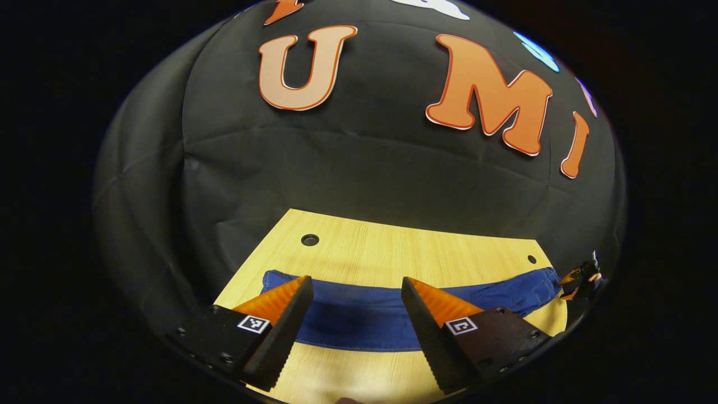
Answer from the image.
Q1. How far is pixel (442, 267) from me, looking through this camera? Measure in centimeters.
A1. ~46.7 cm.

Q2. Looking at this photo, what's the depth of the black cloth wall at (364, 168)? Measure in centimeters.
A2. ~47.8 cm.

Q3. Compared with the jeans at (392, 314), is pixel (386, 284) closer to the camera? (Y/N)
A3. N.

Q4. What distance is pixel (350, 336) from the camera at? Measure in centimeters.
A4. ~26.7 cm.

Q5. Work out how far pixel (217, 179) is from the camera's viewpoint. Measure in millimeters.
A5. ~529 mm.

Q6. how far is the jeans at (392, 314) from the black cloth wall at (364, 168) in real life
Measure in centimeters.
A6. ~42.0 cm.

